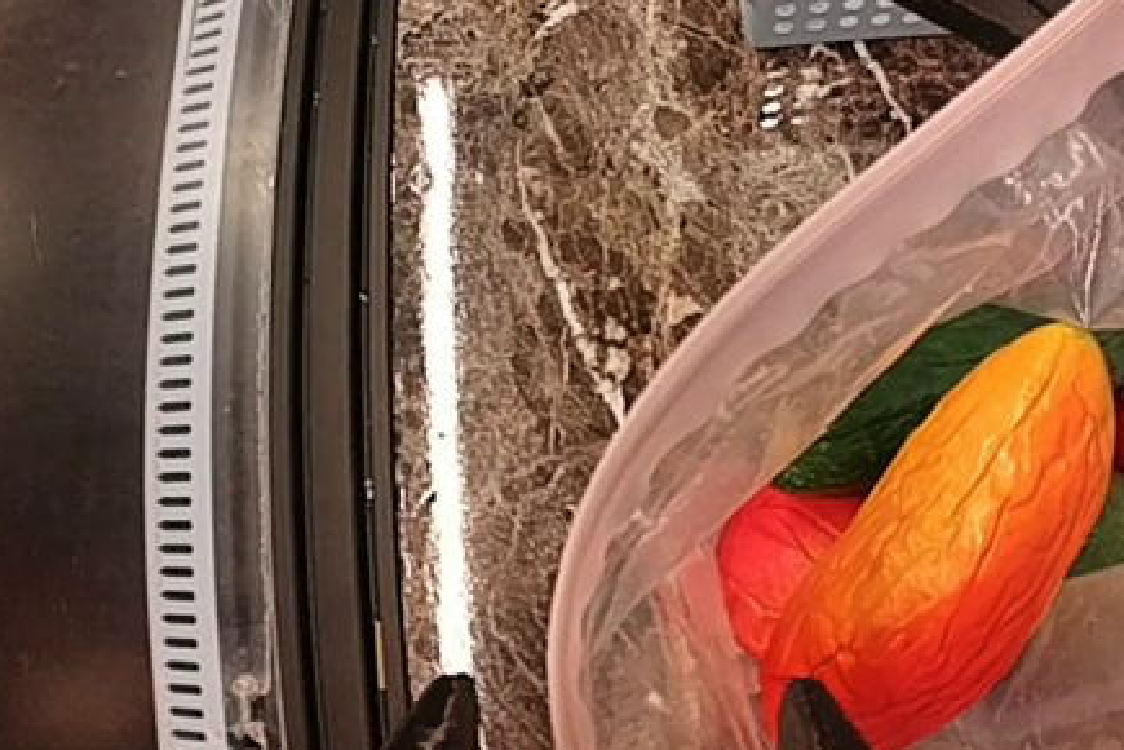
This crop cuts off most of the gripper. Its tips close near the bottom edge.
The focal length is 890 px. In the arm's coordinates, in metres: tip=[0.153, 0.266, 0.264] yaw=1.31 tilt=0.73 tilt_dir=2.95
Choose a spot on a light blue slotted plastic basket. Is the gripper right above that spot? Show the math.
Light blue slotted plastic basket: at (794, 1)
Spot straight below the gripper: (671, 579)
Error right in the image ≈ 0.056 m
Error up in the image ≈ 0.227 m
Image right, in the arm's axes = (cos(yaw), sin(yaw)) = (cos(1.31), sin(1.31)) = (0.258, 0.966)
Image up, in the arm's axes = (-sin(yaw), cos(yaw)) = (-0.966, 0.258)
Move = error right × image right + error up × image up = 0.056 × (0.258, 0.966) + 0.227 × (-0.966, 0.258) = (-0.205, 0.113) m
Target = tip + move = (0.153, 0.266) + (-0.205, 0.113) = (-0.052, 0.379) m
Length of the move = √((-0.205)² + 0.113²) = 0.234 m
Lined up (within 0.02 m)? 0.234 ≥ 0.02, so no
